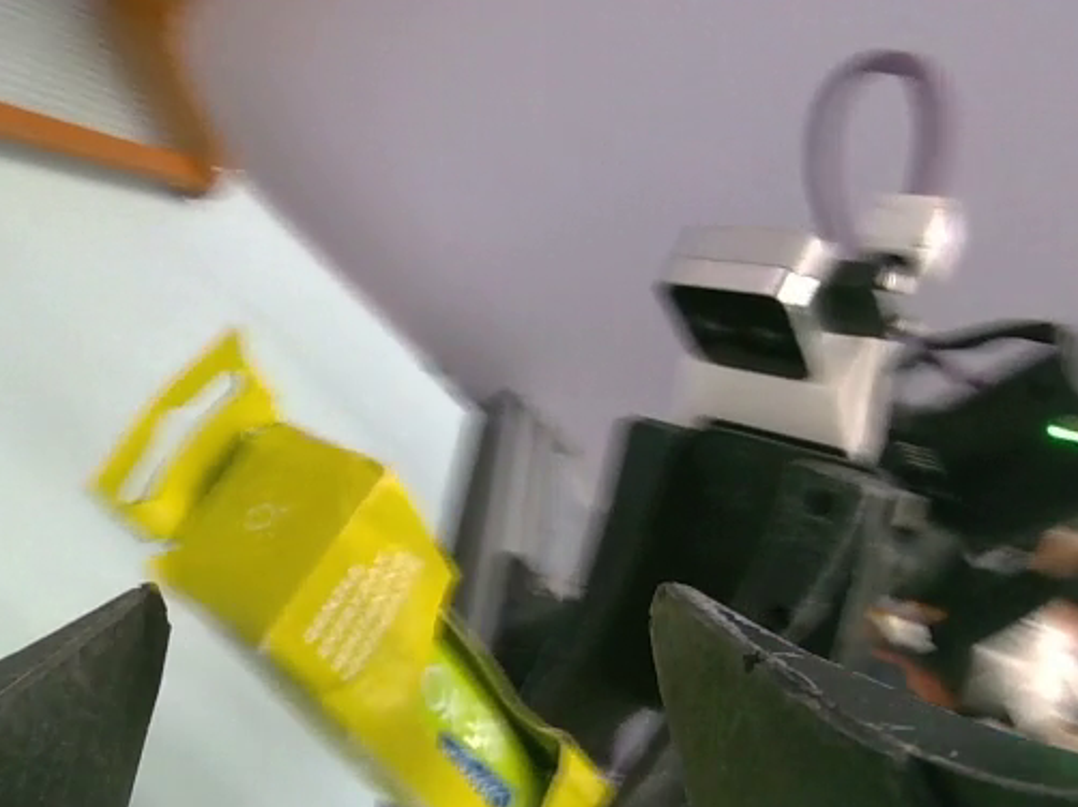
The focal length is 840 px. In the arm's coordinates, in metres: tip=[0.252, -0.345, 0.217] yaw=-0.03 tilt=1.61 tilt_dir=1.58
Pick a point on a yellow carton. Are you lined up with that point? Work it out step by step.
Yellow carton: at (290, 537)
Where the gripper would land if lowered vertically: (379, 622)
Gap right in the picture ≈ -0.022 m
Gap up in the picture ≈ 0.005 m
Picture right, in the arm's axes = (cos(yaw), sin(yaw)) = (cos(-0.03), sin(-0.03)) = (1.000, -0.030)
Picture up, in the arm's axes = (-sin(yaw), cos(yaw)) = (0.030, 1.000)
Move = gap right × picture right + gap up × picture up = -0.022 × (1.000, -0.030) + 0.005 × (0.030, 1.000) = (-0.022, 0.006) m
Goal = tip + move = (0.252, -0.345) + (-0.022, 0.006) = (0.230, -0.339) m
Length of the move = √((-0.022)² + 0.006²) = 0.023 m
Lined up (within 0.02 m)? 0.023 ≥ 0.02, so no
